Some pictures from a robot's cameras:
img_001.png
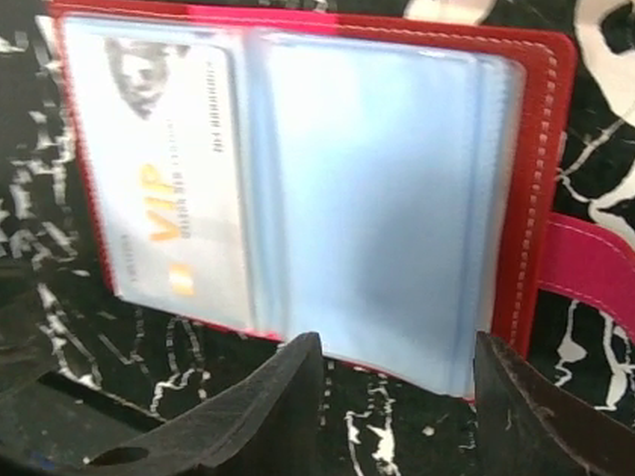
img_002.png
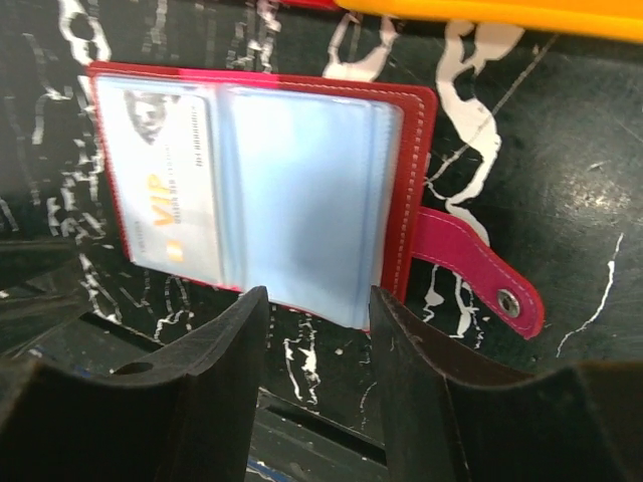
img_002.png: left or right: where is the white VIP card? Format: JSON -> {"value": "left"}
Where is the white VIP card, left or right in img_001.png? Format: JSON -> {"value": "left"}
